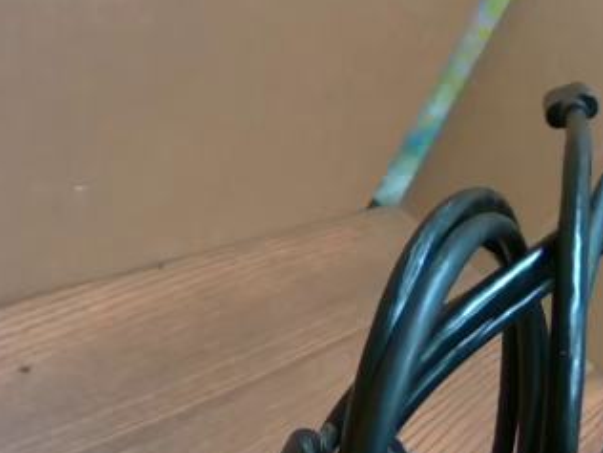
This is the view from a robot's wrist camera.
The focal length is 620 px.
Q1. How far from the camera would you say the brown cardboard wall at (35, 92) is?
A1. 17.8 inches

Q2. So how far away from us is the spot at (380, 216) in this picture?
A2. 36.2 inches

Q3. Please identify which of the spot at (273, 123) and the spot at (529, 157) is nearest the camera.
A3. the spot at (273, 123)

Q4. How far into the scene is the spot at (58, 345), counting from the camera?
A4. 21.0 inches

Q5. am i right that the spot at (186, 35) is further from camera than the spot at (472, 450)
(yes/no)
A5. no

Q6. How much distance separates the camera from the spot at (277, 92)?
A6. 24.6 inches

